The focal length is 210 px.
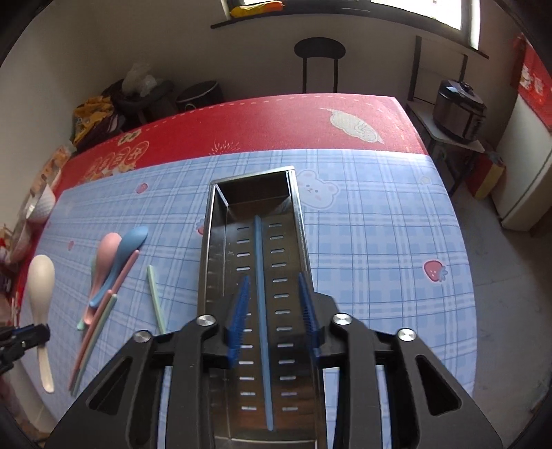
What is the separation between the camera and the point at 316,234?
221 millimetres

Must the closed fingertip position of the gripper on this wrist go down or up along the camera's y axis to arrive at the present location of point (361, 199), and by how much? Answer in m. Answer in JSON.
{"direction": "up", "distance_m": 0.072}

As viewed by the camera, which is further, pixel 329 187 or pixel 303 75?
pixel 303 75

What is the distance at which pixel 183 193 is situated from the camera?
0.953 ft

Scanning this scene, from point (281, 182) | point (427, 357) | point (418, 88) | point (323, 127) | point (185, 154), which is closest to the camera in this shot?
point (427, 357)

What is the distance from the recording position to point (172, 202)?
0.934ft

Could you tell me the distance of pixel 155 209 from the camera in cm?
28.7

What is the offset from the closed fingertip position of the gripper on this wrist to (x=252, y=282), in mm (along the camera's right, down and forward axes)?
(-21, 16, 76)

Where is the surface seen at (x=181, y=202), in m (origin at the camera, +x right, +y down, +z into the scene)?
(-0.127, -0.038, 0.281)

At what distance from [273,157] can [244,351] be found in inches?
9.80

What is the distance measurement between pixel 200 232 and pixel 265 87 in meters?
1.058

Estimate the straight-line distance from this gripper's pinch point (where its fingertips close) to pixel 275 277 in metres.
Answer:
0.076

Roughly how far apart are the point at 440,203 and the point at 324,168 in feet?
0.536

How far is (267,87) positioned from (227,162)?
37.03 inches

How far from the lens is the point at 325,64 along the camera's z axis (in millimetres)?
791

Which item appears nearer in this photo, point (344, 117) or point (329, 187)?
point (329, 187)

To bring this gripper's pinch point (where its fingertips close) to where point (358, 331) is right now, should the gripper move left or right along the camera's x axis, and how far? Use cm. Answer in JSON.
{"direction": "right", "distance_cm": 3.1}

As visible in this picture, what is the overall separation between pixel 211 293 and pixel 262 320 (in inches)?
2.06

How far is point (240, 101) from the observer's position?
418 mm

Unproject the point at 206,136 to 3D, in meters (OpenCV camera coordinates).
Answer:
(-0.125, -0.175, 0.361)

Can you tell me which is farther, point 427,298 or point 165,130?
point 165,130

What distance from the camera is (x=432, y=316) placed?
0.150 m

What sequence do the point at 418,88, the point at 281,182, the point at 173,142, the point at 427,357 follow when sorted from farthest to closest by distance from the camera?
the point at 418,88
the point at 173,142
the point at 281,182
the point at 427,357

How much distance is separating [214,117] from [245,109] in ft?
0.224

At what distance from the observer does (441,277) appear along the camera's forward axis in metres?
0.166

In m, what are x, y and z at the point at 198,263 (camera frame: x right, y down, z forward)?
(-0.083, 0.038, 0.228)

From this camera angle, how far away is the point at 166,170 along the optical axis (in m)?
0.331
